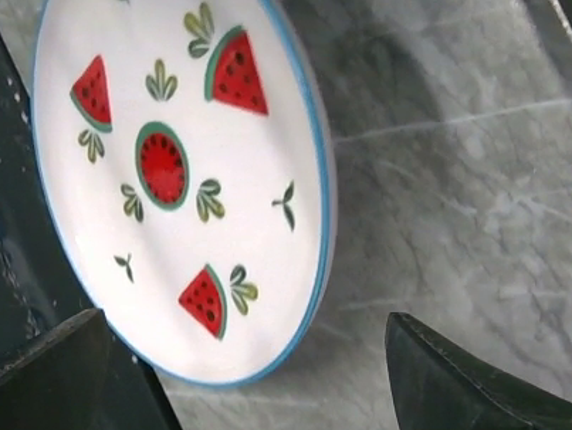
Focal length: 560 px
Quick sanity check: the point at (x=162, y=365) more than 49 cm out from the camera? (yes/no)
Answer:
No.
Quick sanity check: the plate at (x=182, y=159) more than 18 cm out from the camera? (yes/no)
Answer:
Yes.
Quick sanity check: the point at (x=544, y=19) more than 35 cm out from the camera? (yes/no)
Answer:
No.
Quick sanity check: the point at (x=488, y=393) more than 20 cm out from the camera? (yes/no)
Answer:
No.
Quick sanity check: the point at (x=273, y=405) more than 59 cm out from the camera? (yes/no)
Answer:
No.
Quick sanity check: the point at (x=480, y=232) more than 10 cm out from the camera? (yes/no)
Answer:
Yes.
